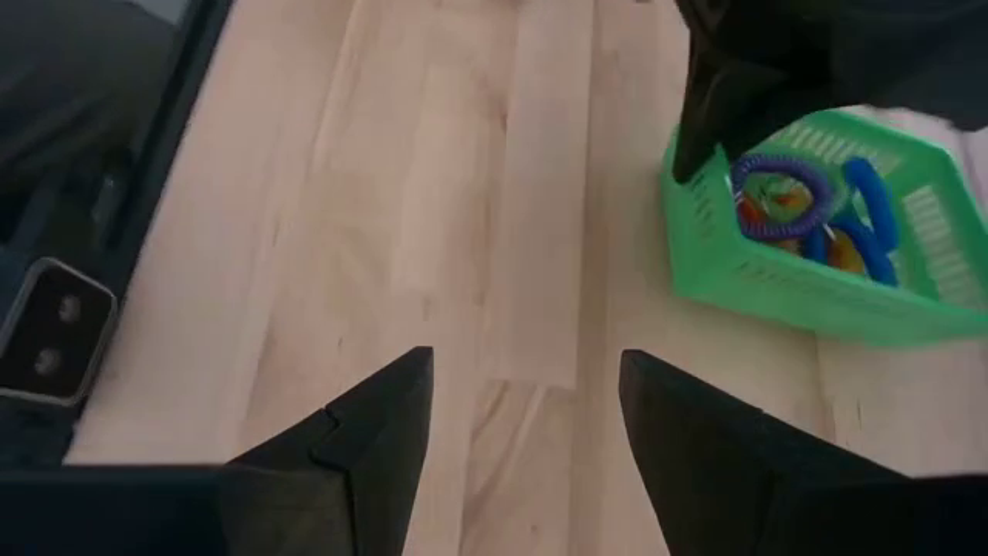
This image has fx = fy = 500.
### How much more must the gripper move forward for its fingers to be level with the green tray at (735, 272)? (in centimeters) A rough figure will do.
11

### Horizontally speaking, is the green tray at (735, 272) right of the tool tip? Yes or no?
yes

